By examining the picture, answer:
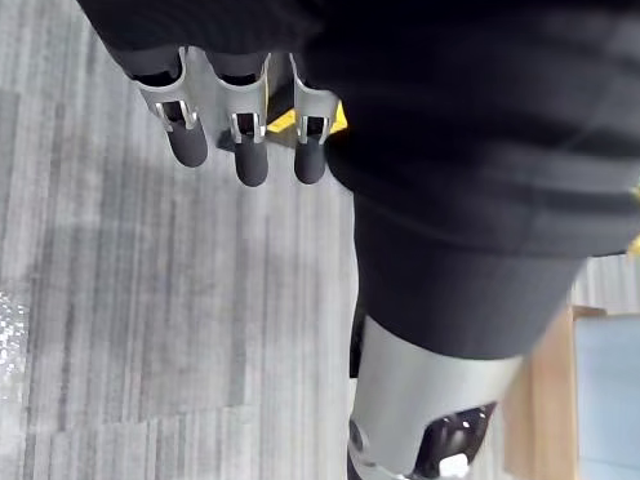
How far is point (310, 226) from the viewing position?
31.92 inches

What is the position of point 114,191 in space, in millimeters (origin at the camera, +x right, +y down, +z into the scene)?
(-315, -74, 603)

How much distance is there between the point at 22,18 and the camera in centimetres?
55.6

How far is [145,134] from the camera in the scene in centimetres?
63.1

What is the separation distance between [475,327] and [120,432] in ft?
2.141

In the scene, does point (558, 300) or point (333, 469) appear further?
point (333, 469)

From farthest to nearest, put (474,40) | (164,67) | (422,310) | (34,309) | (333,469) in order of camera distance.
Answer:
(333,469), (34,309), (164,67), (422,310), (474,40)

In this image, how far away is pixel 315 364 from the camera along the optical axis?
785 millimetres

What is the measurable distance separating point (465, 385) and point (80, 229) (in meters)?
0.621

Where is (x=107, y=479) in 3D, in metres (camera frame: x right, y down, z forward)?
(-0.303, 0.341, 0.573)

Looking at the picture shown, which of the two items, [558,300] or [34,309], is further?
[34,309]

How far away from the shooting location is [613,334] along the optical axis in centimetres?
106.8

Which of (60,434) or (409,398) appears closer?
(409,398)

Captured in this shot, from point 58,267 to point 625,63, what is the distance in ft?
2.149

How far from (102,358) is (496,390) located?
61.4cm

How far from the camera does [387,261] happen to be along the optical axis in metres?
0.080

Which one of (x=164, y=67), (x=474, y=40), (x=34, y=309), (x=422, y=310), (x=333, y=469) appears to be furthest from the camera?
(x=333, y=469)

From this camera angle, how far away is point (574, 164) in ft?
0.202

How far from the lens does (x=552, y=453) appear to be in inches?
45.63

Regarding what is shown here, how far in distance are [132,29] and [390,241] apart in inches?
2.92

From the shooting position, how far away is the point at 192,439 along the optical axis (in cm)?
63.7

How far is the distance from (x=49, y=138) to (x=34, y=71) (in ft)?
0.318

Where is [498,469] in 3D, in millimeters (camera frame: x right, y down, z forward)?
(531, 680, 1168)
